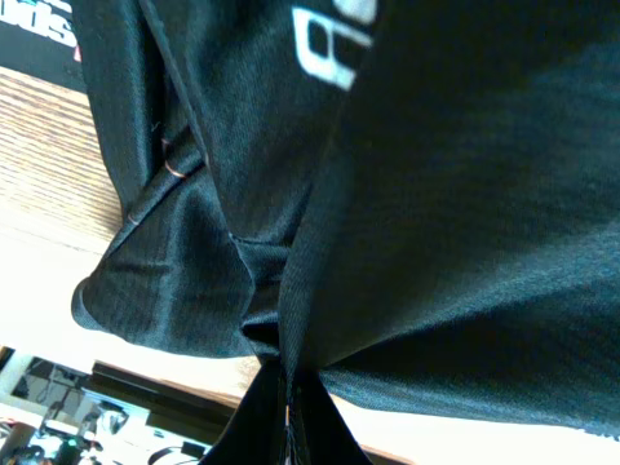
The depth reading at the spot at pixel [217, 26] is 2.6 in.
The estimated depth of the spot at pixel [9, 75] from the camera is 3.4 in.
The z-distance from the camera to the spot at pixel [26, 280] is 7.5 in.
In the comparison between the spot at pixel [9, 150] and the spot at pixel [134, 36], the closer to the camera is the spot at pixel [134, 36].
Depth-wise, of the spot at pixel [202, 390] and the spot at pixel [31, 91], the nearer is the spot at pixel [31, 91].
